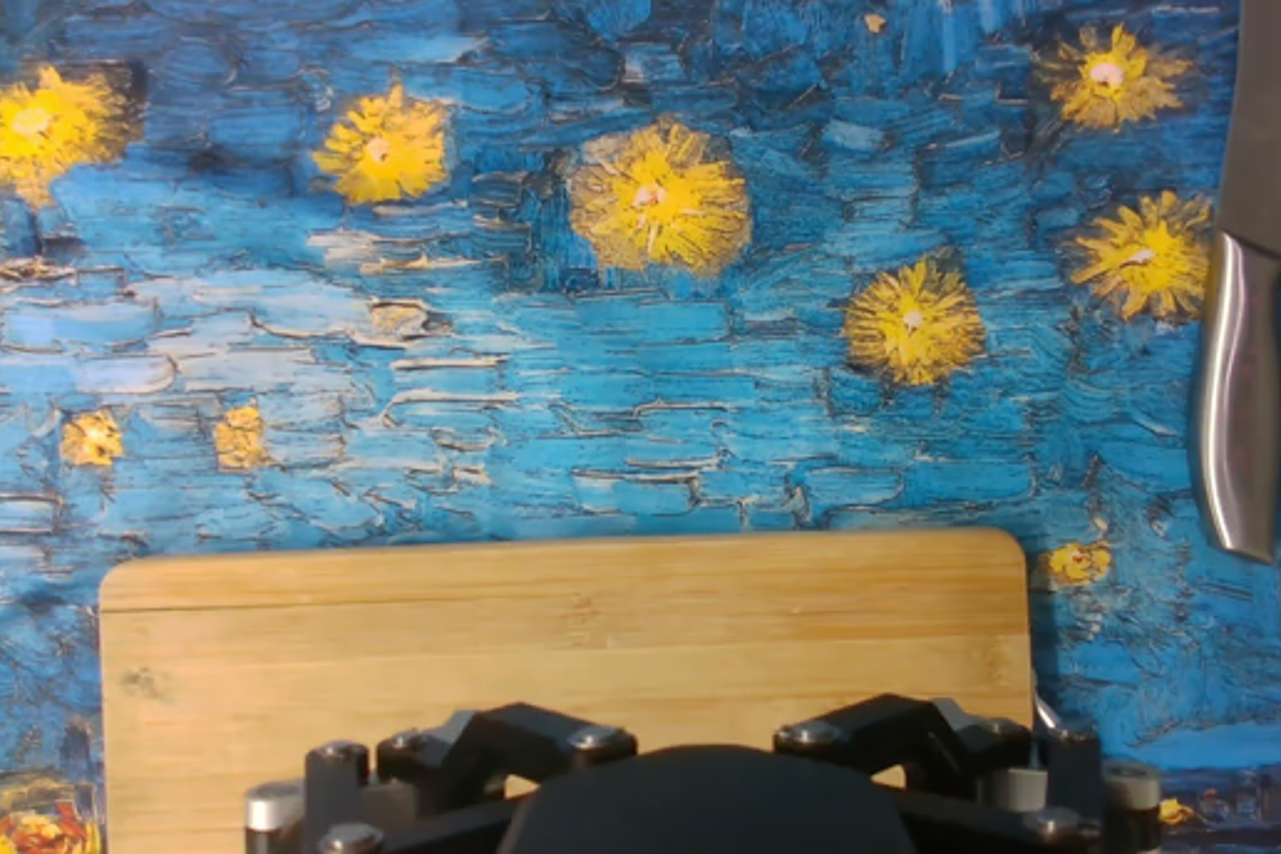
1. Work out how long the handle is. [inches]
about 4.5 inches
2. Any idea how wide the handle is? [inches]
about 1.2 inches
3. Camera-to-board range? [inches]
about 16.1 inches
